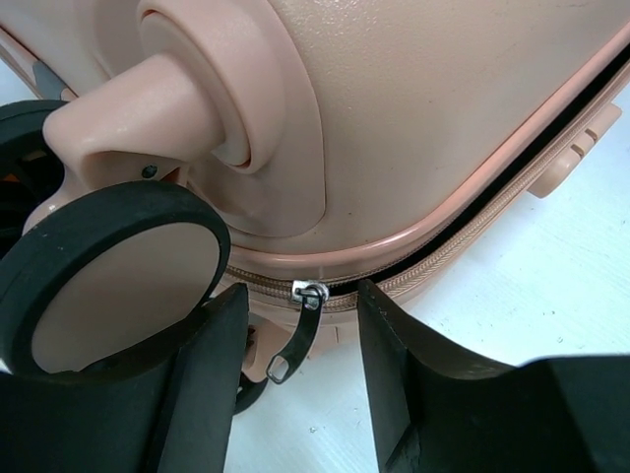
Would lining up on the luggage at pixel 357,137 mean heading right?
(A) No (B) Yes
B
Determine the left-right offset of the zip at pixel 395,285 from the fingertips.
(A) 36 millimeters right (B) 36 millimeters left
A
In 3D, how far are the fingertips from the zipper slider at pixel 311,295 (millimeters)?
5 millimeters.
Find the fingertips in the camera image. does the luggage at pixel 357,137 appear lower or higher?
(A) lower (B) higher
B
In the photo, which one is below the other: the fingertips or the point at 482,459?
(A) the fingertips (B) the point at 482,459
B
